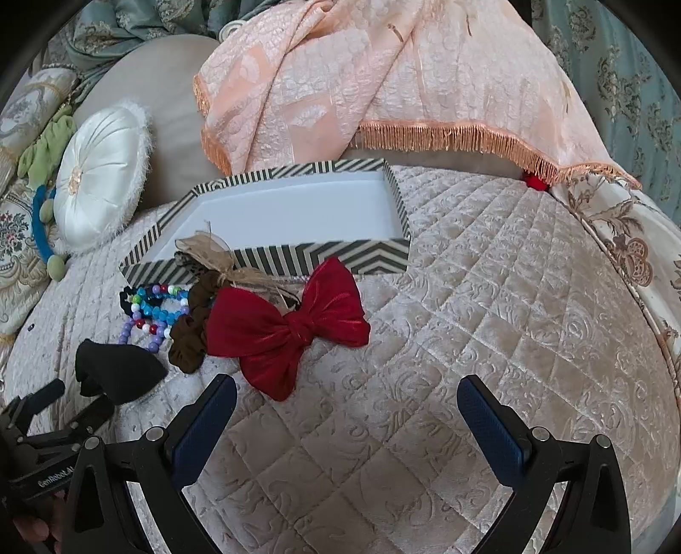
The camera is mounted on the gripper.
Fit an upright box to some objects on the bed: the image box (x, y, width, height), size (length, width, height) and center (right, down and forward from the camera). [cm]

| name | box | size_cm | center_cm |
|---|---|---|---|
| red velvet bow | [206, 257, 164, 144] | [10.6, 6.6, 4.0] | [-3.2, 3.5, 15.9] |

